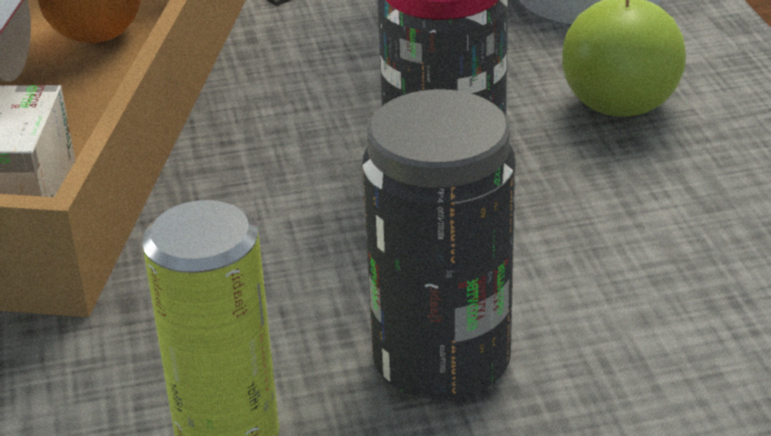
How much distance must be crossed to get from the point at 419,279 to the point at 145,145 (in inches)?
10.67

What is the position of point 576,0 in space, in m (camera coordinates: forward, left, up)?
(1.065, -0.142, 0.162)

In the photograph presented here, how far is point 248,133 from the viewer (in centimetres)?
96.8

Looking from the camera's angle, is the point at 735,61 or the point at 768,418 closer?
the point at 768,418

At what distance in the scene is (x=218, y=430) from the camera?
69.4 cm

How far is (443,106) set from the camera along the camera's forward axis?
0.70m

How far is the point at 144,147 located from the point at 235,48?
0.19 m

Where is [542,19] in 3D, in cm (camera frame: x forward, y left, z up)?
(108.5, -11.9, 15.1)

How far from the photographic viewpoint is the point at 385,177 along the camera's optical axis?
68.1cm

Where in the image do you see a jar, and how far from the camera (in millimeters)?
(440, 242), 684 millimeters

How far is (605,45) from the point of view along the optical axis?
923 mm

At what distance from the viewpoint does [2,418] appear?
2.468 feet

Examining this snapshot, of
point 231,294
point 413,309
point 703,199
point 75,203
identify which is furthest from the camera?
point 703,199

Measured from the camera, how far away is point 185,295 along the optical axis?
0.65 meters

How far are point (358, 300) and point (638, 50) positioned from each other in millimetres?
256

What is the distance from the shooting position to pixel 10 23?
96.9 cm

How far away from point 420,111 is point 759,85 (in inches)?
15.22

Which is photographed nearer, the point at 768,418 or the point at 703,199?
the point at 768,418
